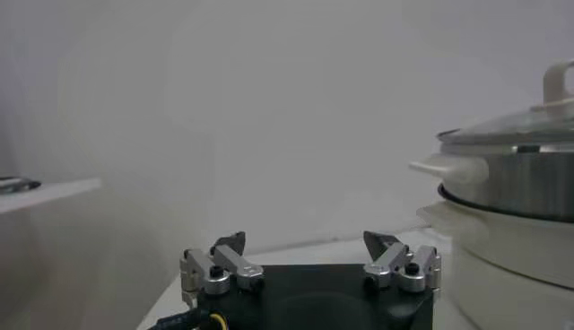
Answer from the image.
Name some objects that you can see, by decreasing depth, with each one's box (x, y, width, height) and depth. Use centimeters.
black metallic object: [0, 177, 41, 18], 45.5 cm
white electric steamer pot: [411, 60, 163, 270], 26.5 cm

